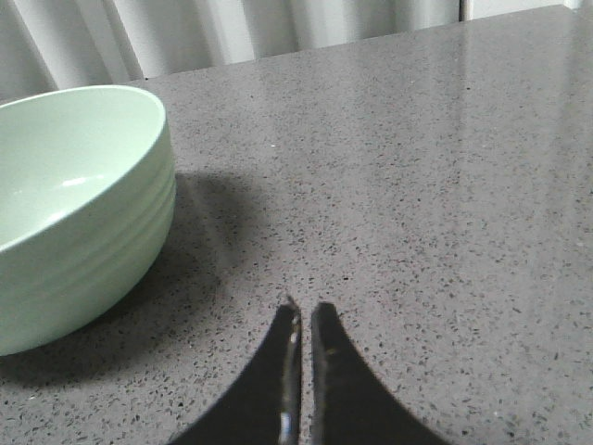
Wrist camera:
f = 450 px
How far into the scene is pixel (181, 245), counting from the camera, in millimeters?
About 313 millimeters
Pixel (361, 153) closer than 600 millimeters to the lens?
Yes
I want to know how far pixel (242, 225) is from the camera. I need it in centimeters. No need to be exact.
About 32 centimeters
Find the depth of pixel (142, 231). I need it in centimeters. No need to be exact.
About 23 centimeters
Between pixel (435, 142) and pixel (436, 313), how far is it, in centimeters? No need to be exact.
About 17 centimeters
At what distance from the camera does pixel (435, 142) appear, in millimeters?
About 360 millimeters
